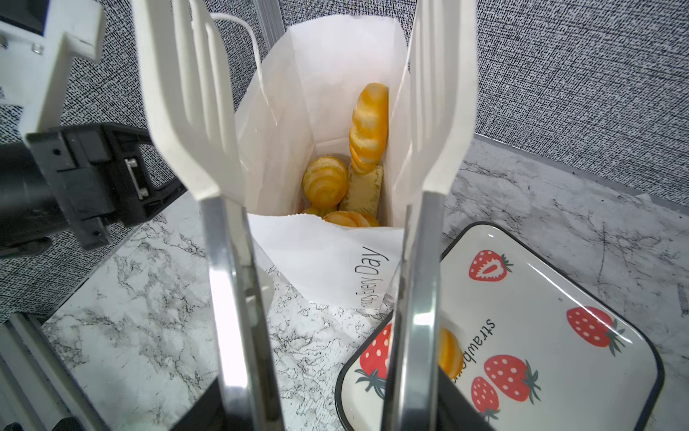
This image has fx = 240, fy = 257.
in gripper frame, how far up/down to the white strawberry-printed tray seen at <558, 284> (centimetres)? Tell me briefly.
Move 16.8 cm down.

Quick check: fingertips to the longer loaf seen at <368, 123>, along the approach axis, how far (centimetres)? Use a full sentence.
The gripper's remaining advance to be level with the longer loaf seen at <368, 123> is 23.5 cm.

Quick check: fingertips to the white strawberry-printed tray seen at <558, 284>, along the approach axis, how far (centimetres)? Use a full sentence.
The gripper's remaining advance to be level with the white strawberry-printed tray seen at <558, 284> is 20.4 cm.

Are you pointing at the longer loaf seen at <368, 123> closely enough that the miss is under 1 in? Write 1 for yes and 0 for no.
0

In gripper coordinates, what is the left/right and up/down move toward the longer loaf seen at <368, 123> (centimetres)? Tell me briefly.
It's 4.5 cm right and 4.2 cm up.

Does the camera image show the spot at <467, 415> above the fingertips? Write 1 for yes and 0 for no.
0.

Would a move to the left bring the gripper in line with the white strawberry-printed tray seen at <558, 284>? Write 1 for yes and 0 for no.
0

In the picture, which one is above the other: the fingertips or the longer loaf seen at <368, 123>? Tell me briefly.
The longer loaf seen at <368, 123> appears above the fingertips in the picture.

